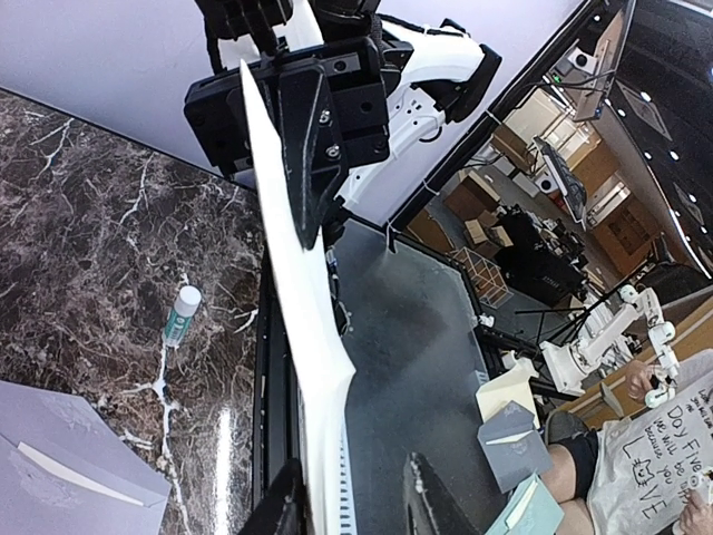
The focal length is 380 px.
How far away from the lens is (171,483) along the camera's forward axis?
30.3 centimetres

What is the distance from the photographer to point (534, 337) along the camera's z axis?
2997mm

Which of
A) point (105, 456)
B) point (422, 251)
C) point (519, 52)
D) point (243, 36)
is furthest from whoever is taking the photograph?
point (422, 251)

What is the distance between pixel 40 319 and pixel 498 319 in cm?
292.7

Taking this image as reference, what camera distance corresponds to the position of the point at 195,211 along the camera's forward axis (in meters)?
0.567

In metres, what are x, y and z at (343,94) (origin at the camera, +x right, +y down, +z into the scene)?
(-0.002, -0.090, 0.183)

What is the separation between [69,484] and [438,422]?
51.4 cm

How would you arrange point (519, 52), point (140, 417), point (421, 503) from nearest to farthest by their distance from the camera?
1. point (421, 503)
2. point (140, 417)
3. point (519, 52)

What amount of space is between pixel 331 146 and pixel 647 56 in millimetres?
5367

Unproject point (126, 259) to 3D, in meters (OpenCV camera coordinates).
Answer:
(-0.282, -0.013, 0.435)

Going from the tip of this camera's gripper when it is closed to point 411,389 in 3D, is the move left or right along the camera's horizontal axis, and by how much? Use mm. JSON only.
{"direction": "right", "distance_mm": 101}

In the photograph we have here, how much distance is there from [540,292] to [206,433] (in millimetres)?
3770

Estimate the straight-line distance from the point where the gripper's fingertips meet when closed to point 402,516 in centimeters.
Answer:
42.1

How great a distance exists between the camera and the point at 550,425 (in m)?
1.322

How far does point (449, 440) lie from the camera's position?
55.4cm

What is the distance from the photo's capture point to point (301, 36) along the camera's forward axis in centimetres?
16.6

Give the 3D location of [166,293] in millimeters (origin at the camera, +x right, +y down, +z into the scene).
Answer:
(-226, 31, 443)

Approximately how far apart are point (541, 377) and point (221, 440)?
2.661 ft

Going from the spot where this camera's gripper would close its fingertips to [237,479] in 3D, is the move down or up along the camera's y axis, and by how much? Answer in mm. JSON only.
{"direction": "down", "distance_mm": 165}

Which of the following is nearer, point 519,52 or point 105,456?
point 105,456

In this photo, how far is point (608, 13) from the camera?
49.0cm

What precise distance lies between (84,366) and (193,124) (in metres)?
0.301

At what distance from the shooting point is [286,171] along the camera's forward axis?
14.1 cm

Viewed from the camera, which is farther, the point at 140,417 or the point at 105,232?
the point at 105,232

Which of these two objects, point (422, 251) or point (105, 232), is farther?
point (422, 251)

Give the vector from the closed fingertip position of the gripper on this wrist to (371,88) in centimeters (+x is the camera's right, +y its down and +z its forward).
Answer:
(1.0, -14.6, 8.9)

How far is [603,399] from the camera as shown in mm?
1437
